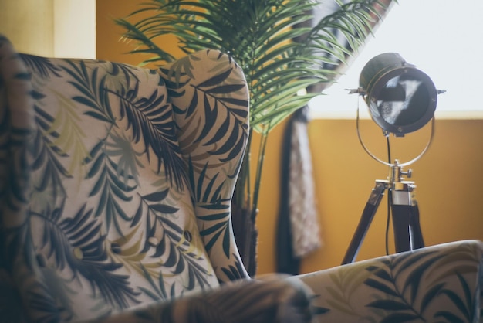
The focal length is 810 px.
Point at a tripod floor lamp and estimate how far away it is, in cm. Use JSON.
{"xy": [396, 117], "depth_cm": 238.8}
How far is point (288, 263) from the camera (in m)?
3.493
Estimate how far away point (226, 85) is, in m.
1.939
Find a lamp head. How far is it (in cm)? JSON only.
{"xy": [397, 94], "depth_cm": 236.3}
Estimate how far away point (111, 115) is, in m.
1.864
